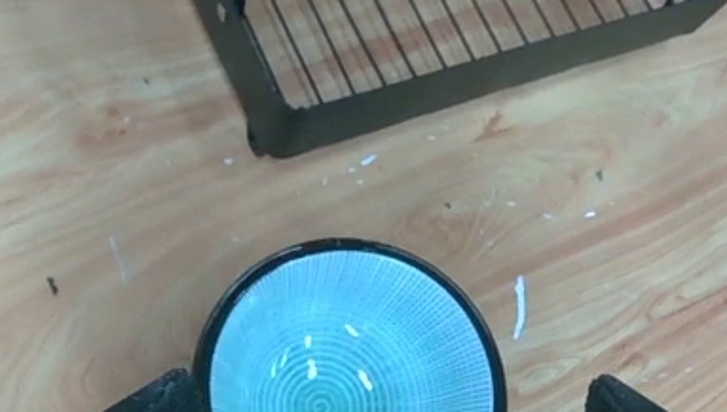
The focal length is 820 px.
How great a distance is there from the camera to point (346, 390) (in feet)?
1.151

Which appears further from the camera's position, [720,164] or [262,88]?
[720,164]

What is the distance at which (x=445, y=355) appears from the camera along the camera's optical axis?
0.331 metres

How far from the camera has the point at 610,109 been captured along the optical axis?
1.556 feet

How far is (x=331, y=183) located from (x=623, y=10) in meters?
0.226

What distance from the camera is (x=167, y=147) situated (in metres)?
0.397

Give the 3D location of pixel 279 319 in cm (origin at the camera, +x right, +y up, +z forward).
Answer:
(-3.3, -4.6, 32.6)

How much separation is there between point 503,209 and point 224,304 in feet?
0.594

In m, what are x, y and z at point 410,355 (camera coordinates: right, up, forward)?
(0.020, -0.063, 0.339)

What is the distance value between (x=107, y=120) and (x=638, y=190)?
0.931 feet

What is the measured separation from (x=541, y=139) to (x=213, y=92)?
177mm

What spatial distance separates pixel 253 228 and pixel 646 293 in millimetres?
212

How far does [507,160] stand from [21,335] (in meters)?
0.254

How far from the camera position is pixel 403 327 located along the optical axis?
0.337 meters

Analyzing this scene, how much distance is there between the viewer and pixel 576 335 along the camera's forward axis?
0.414 m

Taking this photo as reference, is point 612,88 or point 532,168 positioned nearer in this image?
point 532,168

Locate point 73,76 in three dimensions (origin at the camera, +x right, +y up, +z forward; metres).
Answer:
(-0.137, 0.060, 0.398)

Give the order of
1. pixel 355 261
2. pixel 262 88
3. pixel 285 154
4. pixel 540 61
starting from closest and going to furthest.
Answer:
pixel 355 261, pixel 262 88, pixel 285 154, pixel 540 61

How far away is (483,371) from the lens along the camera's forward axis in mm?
322

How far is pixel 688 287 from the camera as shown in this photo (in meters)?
0.442

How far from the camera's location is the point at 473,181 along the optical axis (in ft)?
1.419

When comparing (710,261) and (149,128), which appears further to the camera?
(710,261)

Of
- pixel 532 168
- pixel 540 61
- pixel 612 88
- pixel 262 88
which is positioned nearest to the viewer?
pixel 262 88
